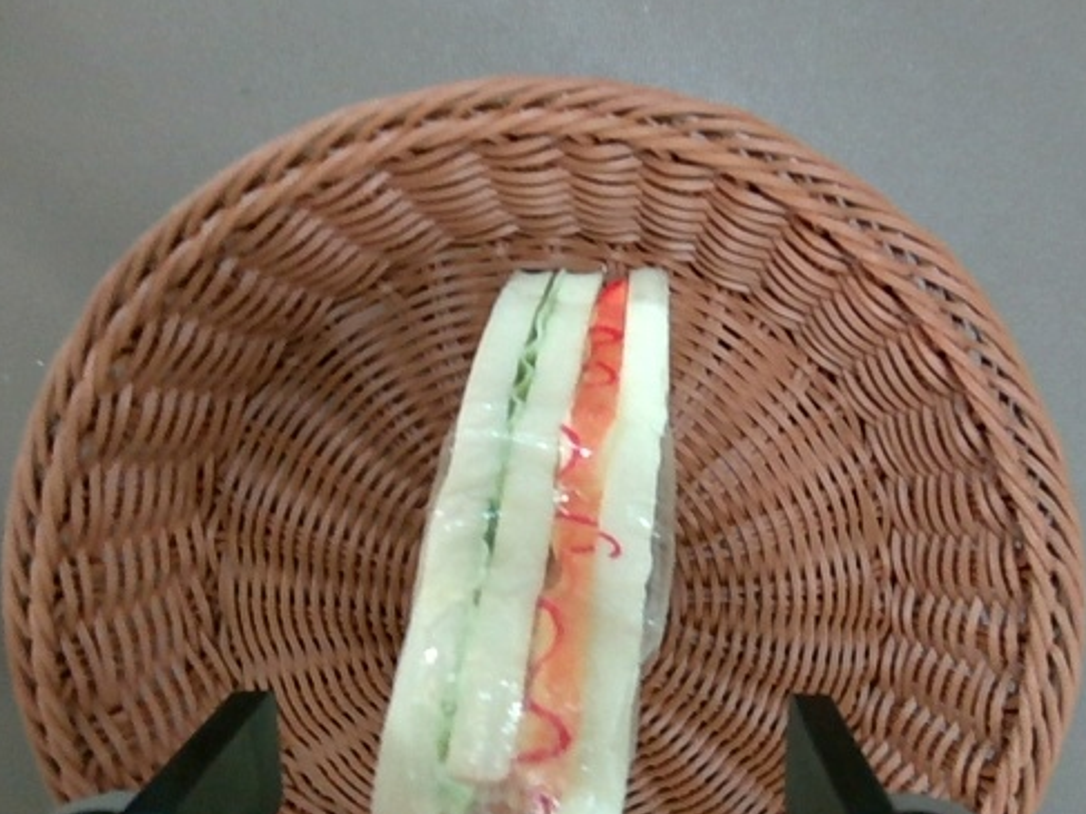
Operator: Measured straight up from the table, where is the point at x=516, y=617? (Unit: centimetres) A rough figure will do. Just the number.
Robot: 11
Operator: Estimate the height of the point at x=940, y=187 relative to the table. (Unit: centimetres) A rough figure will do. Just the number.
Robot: 0
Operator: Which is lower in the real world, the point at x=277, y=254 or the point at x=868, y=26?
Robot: point at x=868, y=26
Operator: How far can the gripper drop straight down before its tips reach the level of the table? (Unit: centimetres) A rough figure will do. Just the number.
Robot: 12
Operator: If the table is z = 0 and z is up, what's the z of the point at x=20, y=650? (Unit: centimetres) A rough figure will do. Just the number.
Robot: 5
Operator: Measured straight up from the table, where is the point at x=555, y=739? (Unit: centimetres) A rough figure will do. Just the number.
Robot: 12
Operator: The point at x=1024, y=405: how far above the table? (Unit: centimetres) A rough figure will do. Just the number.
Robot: 6
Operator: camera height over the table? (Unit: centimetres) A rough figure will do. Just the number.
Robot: 28
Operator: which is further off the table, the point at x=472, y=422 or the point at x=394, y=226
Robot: point at x=472, y=422
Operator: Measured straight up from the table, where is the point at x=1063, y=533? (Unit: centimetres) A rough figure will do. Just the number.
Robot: 6
